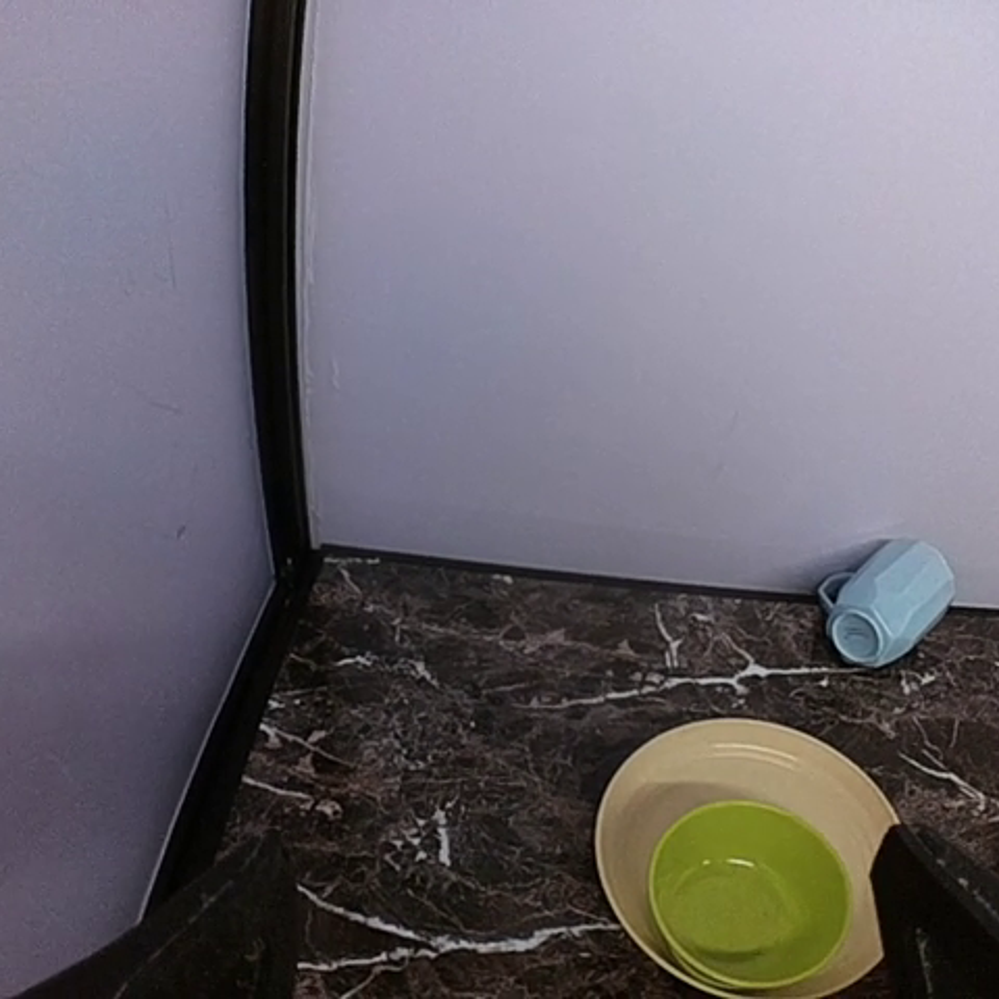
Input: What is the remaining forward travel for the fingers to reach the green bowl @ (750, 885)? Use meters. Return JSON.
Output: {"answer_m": 0.179}
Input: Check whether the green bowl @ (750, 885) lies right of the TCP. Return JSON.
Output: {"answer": true}
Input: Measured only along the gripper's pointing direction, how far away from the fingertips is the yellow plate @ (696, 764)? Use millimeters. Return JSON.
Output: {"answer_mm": 270}
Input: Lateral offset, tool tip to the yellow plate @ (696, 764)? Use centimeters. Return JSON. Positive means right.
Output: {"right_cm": 7.6}
